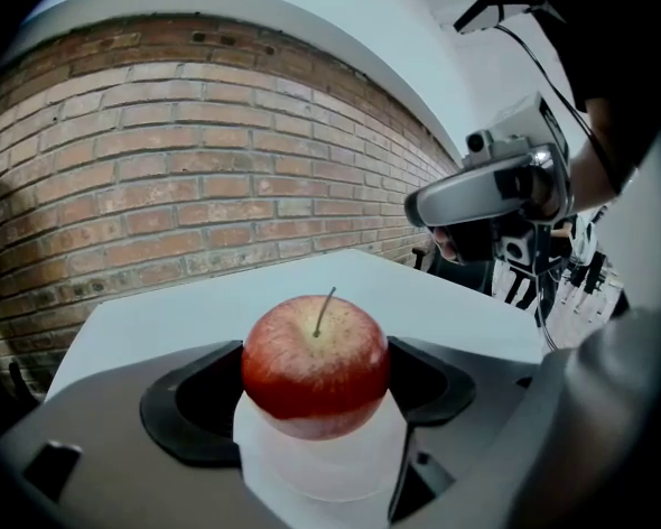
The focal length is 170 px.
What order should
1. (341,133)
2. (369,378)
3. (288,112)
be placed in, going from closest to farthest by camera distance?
(369,378) → (288,112) → (341,133)

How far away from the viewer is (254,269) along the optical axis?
42.3cm

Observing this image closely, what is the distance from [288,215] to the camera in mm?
448

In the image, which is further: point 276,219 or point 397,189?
point 397,189

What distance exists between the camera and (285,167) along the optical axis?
0.399 meters

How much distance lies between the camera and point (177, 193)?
25.8 centimetres

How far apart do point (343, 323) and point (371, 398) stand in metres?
0.045

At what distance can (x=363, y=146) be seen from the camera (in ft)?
1.804

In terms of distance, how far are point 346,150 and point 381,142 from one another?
0.727 feet

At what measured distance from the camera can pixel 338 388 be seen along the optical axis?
7.0 cm

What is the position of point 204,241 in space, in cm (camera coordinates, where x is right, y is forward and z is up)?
(-28.4, 32.4, 5.3)

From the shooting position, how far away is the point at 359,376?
7.5cm

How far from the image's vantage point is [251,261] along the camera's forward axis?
1.361 ft

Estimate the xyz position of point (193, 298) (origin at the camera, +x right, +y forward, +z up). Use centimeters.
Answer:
(-27.1, 27.4, -6.9)

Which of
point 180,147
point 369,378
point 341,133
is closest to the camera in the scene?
point 369,378

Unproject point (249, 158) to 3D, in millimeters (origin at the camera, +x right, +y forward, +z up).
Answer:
(-188, 334, 251)

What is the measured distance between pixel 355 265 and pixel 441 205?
0.405 meters

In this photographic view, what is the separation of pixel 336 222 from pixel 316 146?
0.249 metres

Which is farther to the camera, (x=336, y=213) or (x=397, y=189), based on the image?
(x=397, y=189)

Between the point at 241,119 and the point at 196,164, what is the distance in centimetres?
14.8

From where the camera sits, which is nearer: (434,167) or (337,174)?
(337,174)

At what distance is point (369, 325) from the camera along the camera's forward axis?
0.099 meters

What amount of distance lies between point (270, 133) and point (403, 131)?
27.76 inches
